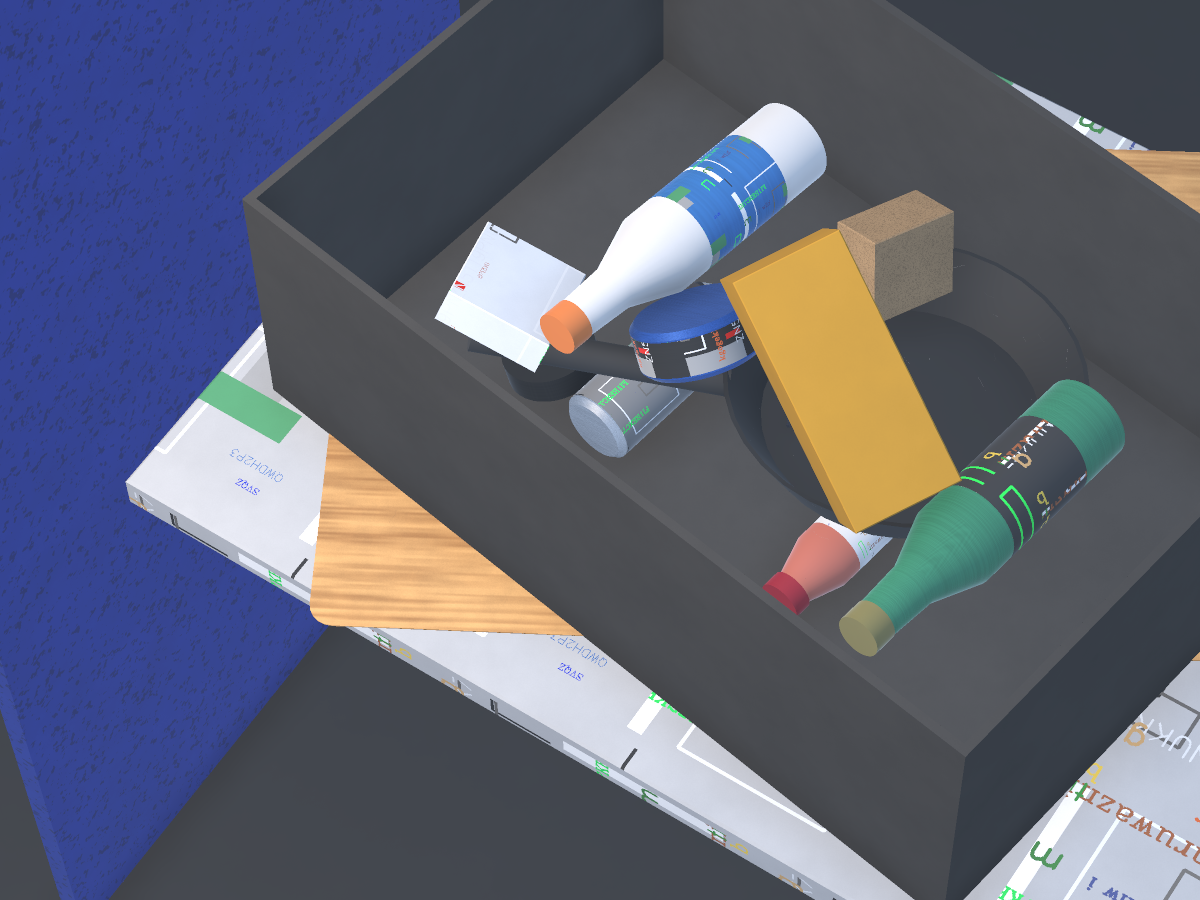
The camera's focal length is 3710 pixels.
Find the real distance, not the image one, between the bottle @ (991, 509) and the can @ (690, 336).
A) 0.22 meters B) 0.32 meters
A
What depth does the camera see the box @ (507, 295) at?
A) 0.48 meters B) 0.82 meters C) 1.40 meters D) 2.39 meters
D
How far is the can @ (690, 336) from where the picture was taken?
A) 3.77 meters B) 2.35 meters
B
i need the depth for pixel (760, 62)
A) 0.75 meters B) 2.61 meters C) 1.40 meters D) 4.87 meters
B
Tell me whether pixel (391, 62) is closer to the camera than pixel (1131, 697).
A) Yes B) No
B
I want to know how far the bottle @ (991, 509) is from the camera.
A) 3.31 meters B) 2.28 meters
B
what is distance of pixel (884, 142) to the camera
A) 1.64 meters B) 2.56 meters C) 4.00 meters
B
